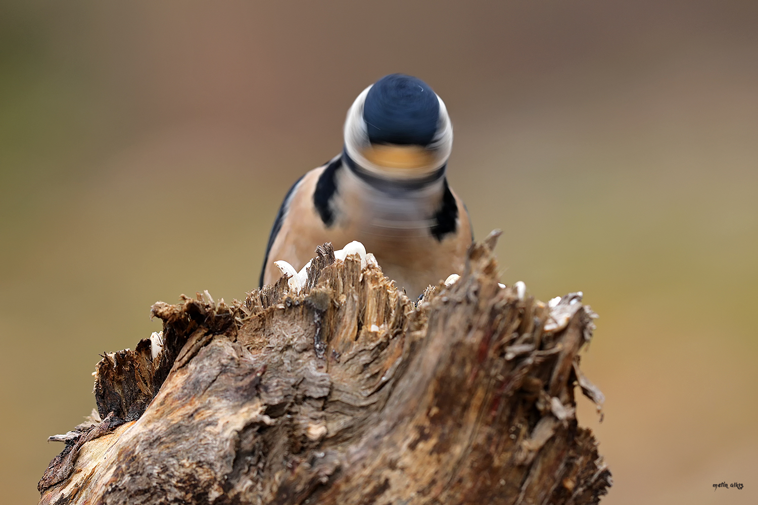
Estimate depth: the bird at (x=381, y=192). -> ~274 mm
